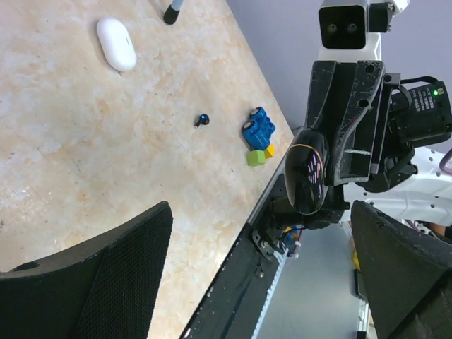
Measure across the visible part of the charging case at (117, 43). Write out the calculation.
Physical span ≈ 3.6 cm
Endpoints: (102, 48), (131, 39)
Span in the image = √((131 − 102)² + (48 − 39)²) = 30 px
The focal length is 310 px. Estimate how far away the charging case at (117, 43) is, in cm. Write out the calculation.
Distance from the camera = focal length × physical span ÷ span in the image = 310 × 3.6 ÷ 30 = 37.2 cm
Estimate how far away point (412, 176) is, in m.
0.401
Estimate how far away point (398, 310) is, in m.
0.096
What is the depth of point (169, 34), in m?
0.490
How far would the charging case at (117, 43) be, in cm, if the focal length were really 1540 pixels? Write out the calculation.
Distance from the camera = focal length × physical span ÷ span in the image = 1540 × 3.6 ÷ 30 = 184.8 cm
